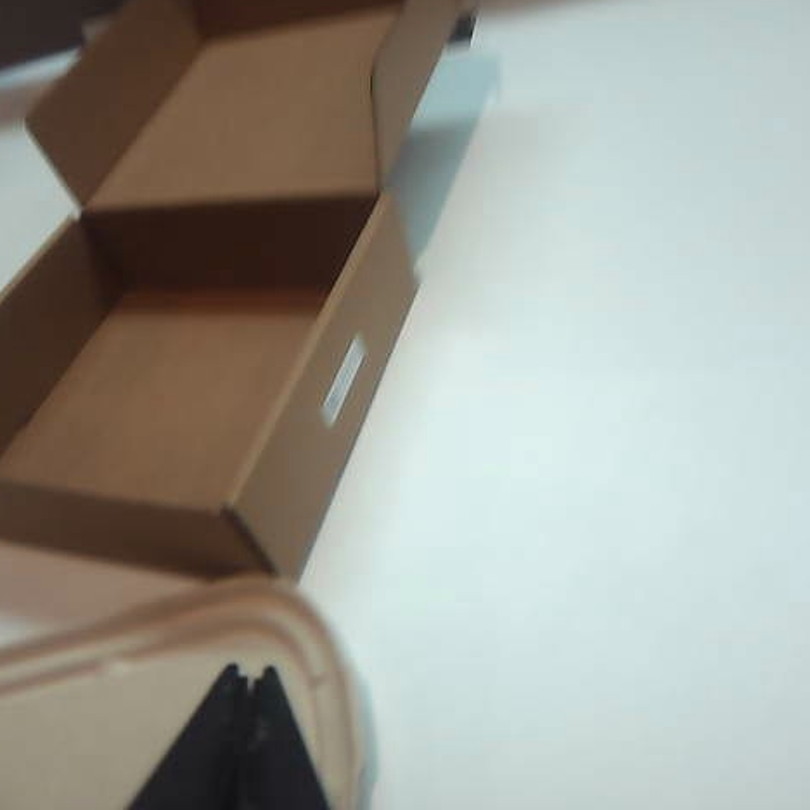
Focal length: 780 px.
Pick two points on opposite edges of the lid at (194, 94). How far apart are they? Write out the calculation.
Real span ≈ 21.0 cm
Endpoints: (47, 94), (419, 94)
Span in the image = 419 - 47 = 372 px
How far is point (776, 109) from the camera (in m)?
0.421
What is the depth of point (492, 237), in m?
0.423
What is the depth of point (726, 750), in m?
0.229
